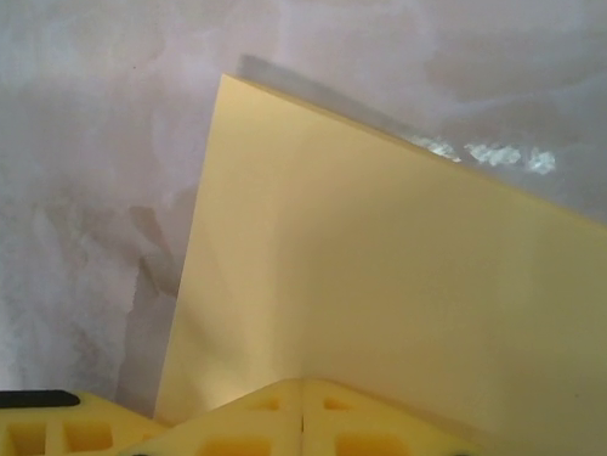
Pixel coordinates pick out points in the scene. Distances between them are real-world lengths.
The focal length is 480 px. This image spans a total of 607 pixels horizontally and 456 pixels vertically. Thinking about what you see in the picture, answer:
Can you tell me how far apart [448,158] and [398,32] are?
21 millimetres

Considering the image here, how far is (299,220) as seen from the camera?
86 mm

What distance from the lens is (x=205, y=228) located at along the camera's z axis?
99mm

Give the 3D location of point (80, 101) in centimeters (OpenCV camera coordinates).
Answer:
(-5.4, -3.1, 11.4)

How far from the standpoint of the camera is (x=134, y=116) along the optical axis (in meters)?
0.105

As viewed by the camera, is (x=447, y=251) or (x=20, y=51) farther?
(x=20, y=51)

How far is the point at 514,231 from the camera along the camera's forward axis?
0.068m

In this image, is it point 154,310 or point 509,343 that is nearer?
point 509,343

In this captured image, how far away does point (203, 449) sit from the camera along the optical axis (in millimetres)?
69

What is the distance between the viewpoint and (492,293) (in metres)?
0.071

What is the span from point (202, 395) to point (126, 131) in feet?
0.204

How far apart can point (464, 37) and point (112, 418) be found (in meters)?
0.103

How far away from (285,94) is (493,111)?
0.115 ft

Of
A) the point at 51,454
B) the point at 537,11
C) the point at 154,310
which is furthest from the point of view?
the point at 154,310

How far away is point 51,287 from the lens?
0.137 meters

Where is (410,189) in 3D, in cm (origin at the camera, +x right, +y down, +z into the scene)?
(1.7, -0.6, 7.4)

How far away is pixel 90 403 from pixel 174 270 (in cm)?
3.7

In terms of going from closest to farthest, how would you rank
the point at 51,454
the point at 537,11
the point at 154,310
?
the point at 537,11, the point at 51,454, the point at 154,310

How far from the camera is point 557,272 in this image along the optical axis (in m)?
0.066

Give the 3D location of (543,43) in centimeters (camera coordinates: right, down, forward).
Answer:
(3.2, -2.4, 6.2)

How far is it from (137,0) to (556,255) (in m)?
0.093

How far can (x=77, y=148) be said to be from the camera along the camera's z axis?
118 mm
